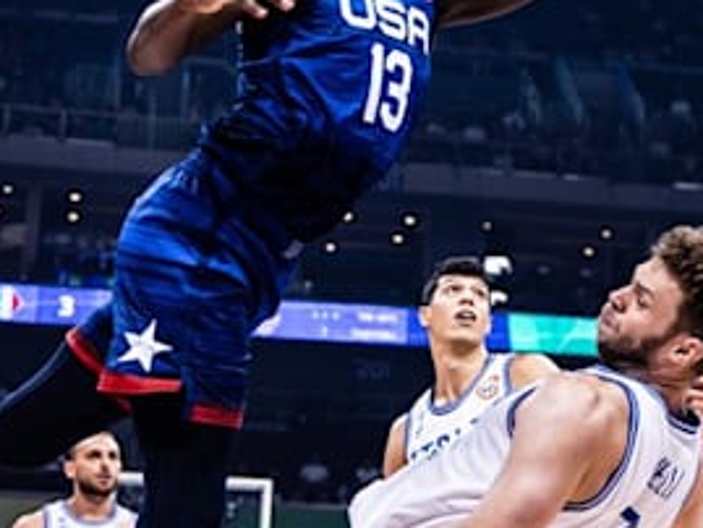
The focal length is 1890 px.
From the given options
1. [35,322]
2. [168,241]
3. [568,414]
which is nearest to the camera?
[568,414]

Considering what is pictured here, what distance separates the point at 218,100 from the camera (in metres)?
32.9

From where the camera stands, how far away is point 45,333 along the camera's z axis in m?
32.1

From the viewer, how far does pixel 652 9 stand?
37465mm

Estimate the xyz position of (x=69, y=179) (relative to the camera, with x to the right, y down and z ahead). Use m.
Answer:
(-4.75, -1.44, 32.70)

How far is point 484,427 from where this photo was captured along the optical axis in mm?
4357

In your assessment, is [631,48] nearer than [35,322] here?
No

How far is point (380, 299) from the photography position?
3202 cm

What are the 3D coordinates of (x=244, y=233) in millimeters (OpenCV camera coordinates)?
(-279, -79, 5033)

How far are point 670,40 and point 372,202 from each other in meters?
7.30

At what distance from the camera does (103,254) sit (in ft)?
104

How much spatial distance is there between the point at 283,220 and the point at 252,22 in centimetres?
54

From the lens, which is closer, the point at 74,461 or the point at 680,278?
the point at 680,278

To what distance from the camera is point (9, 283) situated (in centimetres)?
2996

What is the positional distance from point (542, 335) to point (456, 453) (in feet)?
84.2

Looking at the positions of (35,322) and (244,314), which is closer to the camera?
(244,314)

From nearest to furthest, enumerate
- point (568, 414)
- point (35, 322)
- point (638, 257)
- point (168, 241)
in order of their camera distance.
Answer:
point (568, 414)
point (168, 241)
point (35, 322)
point (638, 257)

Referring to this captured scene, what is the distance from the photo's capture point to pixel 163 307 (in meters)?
4.90

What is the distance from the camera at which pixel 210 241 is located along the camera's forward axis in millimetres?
4987

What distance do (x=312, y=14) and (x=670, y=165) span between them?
28.8 meters

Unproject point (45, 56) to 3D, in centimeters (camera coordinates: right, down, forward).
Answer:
(-544, -372, 3461)

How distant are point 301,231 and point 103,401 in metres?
0.69

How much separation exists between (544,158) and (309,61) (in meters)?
28.4
